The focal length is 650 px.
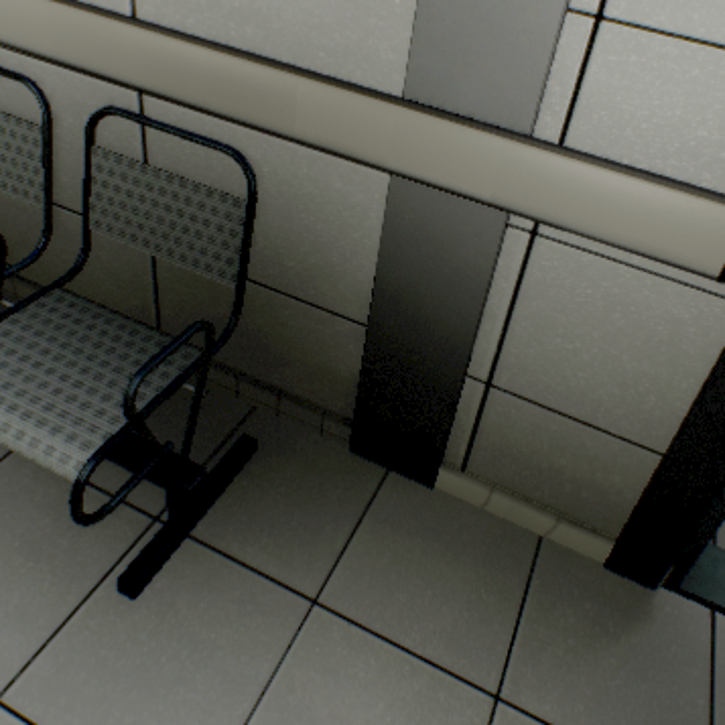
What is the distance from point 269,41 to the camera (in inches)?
57.4

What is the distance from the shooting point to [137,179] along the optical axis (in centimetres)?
174

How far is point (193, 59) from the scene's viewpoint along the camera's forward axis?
1.52 metres

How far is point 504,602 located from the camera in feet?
6.11

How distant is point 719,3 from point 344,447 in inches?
63.6

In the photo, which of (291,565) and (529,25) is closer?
(529,25)

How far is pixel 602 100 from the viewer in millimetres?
1209

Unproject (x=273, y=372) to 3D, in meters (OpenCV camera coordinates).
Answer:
(-0.28, 0.02, 2.16)

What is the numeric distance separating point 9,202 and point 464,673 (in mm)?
2028

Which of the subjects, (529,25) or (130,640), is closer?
(529,25)

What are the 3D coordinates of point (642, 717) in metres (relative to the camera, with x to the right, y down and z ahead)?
(0.69, 0.84, 1.68)

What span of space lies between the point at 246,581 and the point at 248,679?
24cm

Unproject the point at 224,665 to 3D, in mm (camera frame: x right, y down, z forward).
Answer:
(-313, 688, 1689)

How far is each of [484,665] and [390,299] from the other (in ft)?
3.08

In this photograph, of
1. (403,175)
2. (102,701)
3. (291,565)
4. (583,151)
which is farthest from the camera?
(291,565)

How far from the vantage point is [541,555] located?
6.47ft

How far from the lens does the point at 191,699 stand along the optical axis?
5.36 feet

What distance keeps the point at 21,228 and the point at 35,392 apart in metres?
0.98

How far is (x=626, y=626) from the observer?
1843 millimetres

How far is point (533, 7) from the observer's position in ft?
3.72

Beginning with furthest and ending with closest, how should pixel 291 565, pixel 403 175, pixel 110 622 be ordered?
pixel 291 565, pixel 110 622, pixel 403 175

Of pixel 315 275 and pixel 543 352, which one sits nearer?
pixel 543 352

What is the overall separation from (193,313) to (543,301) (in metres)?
1.16
